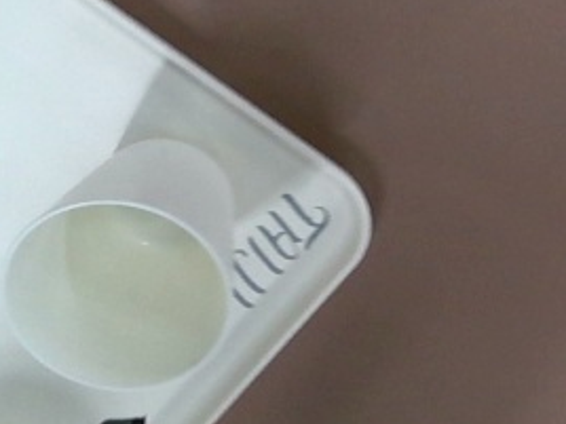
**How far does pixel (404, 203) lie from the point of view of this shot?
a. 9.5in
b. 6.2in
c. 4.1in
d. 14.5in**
d

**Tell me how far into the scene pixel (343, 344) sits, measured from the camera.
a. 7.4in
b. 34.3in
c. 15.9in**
c

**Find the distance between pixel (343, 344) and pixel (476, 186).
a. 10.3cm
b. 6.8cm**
a

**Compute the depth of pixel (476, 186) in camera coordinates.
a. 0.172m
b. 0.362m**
b

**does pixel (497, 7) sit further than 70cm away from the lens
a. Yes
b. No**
b

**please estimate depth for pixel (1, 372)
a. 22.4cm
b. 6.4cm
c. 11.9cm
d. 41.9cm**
d

